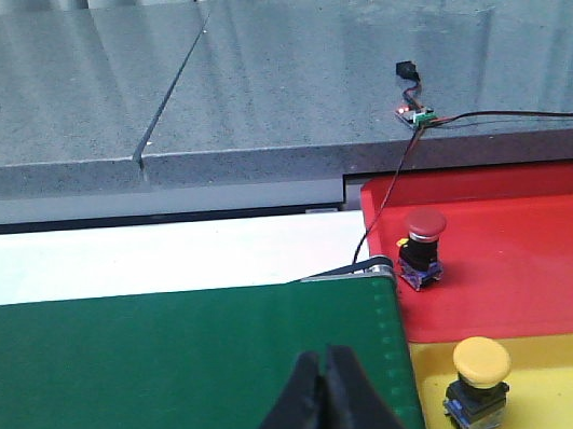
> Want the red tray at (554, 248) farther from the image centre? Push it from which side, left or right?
Left
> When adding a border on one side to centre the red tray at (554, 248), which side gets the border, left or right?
Right
